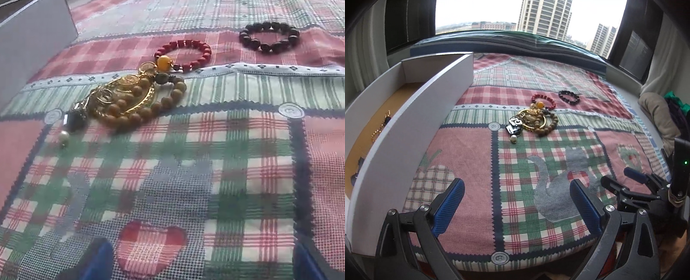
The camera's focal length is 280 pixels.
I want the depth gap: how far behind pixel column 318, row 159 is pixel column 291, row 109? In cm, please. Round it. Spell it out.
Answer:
four centimetres
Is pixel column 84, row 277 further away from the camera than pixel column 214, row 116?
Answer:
no
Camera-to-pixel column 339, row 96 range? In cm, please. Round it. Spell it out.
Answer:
twenty-three centimetres
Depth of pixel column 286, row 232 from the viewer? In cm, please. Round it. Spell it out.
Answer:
sixteen centimetres
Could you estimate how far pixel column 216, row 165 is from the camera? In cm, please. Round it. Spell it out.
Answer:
twenty centimetres
